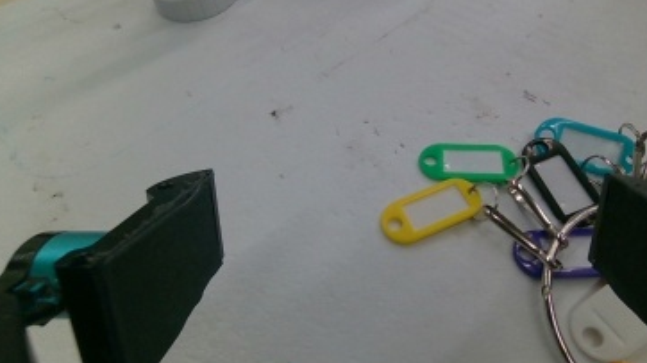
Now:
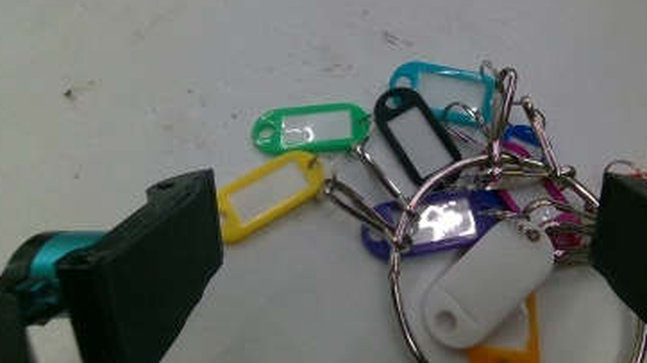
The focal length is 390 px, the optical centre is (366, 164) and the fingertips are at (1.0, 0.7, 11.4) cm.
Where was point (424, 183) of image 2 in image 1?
[569, 218]
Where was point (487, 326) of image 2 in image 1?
[633, 345]
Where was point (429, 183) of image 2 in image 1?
[575, 219]
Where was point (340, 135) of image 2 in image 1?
[493, 170]
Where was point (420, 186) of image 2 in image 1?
[566, 221]
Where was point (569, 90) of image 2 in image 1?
out of view
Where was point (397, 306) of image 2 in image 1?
[550, 314]
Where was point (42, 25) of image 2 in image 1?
[253, 61]
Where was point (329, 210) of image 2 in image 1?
[484, 230]
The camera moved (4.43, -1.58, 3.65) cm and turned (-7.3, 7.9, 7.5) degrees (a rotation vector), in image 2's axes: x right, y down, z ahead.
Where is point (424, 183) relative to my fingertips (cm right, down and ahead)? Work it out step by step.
In image 1: (569, 218)
Lens distortion: small
Corrected for the turn = (569, 218) rotated by (7.3, -7.9, -7.5) degrees = (506, 145)
Parallax in x = 506 - 424 = 82 px
Pixels from centre = 506 - 366 = 140 px
Depth = (focal length * move right - pixels from centre * move ahead) / parallax = (390 * 4.43 - 140 * 3.65) / 82 = (1727.7 - 511) / 82 = 1216.7 / 82 = 14.8 cm
Right of the camera = (x - centre x) * depth / focal length = (424 - 366) * 14.8 / 390 = 2.2 cm
Down from the camera = (y - centre y) * depth / focal length = (183 - 164) * 14.8 / 390 = 0.7 cm
From the fingertips = (right, down, depth) - fingertips = (2.2, 0.7, 14.8) - (1.0, 0.7, 11.4) = (1.2, 0.0, 3.4) cm
Is that point where the fingertips would close? no
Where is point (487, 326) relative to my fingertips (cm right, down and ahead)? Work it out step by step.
In image 1: (633, 345)
Lens distortion: small
Corrected for the turn = (633, 345) rotated by (7.3, -7.9, -7.5) degrees = (567, 248)
Parallax in x = 567 - 487 = 80 px
Pixels from centre = 567 - 366 = 201 px
Depth = (focal length * move right - pixels from centre * move ahead) / parallax = (390 * 4.43 - 201 * 3.65) / 80 = (1727.7 - 733.65) / 80 = 994.05 / 80 = 12.4 cm
Right of the camera = (x - centre x) * depth / focal length = (487 - 366) * 12.4 / 390 = 3.8 cm
Down from the camera = (y - centre y) * depth / focal length = (326 - 164) * 12.4 / 390 = 5.2 cm
From the fingertips = (right, down, depth) - fingertips = (3.8, 5.2, 12.4) - (1.0, 0.7, 11.4) = (2.8, 4.5, 1.0) cm
Is that point where the fingertips would close? no
